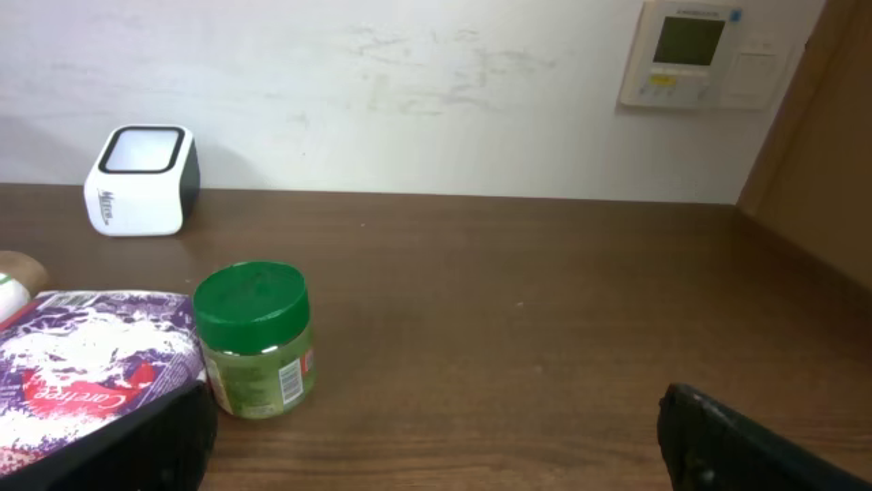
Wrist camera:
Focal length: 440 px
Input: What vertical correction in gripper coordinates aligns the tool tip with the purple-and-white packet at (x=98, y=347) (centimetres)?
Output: Down: 8.6 cm
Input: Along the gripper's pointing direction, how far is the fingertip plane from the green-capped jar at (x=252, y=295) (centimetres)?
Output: 15.8 cm
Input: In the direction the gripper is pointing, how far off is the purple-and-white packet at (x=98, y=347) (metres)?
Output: 0.129 m
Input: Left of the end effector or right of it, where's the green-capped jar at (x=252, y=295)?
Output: Left
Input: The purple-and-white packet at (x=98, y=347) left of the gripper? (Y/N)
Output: Y
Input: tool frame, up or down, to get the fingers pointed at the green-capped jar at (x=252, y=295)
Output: Down
